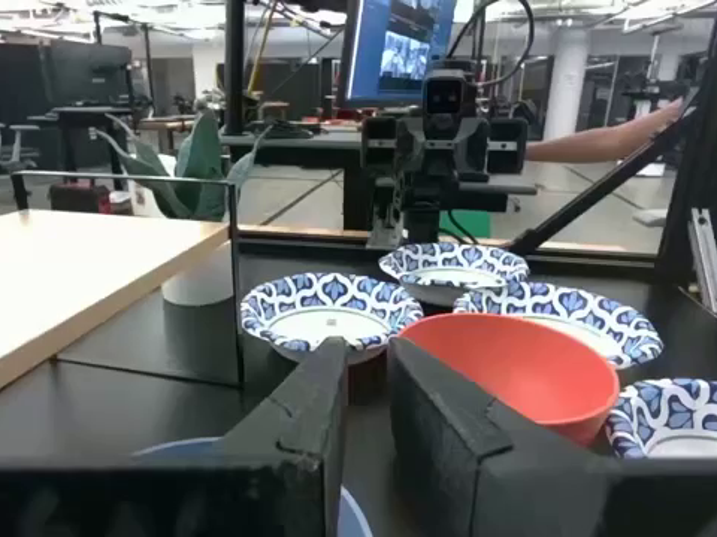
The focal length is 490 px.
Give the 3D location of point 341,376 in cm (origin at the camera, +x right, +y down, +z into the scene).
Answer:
(-0.3, 1.9, 8.4)

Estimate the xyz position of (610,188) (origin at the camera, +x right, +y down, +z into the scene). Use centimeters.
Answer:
(35.4, -11.3, 70.8)

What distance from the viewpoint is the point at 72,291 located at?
248 millimetres

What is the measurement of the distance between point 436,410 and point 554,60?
5151mm

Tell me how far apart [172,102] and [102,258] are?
5043 mm

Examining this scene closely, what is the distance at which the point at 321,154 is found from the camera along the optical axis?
1.166 m

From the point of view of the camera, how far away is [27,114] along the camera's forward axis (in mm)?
4728

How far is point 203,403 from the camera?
0.396 m

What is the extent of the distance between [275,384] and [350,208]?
2.633ft

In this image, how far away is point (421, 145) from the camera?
0.525 m

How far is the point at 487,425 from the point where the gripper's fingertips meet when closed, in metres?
0.046

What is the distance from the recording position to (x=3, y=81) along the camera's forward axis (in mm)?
4617

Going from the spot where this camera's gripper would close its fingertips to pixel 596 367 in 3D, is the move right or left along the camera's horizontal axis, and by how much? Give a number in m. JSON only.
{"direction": "right", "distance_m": 0.162}

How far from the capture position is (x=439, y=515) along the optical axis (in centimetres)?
7.4

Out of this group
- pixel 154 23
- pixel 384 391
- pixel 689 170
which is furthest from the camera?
pixel 154 23

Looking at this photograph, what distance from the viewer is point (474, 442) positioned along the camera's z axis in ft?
0.206

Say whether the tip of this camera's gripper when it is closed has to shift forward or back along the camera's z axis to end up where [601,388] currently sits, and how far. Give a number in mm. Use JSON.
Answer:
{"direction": "forward", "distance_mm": 220}

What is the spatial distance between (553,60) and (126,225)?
4974 millimetres

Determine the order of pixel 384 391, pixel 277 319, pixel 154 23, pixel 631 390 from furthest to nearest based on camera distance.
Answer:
1. pixel 154 23
2. pixel 277 319
3. pixel 384 391
4. pixel 631 390

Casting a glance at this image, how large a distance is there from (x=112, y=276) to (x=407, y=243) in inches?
21.60

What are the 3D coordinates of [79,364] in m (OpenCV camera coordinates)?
(-0.269, 0.093, 0.445)

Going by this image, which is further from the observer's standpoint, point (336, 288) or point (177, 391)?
point (336, 288)

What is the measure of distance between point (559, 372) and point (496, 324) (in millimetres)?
58

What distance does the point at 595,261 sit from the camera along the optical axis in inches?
29.75

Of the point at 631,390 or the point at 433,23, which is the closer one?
the point at 631,390

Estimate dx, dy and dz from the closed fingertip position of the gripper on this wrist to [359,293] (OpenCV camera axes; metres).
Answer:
(-0.002, 0.007, 0.416)

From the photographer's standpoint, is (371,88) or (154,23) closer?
(371,88)
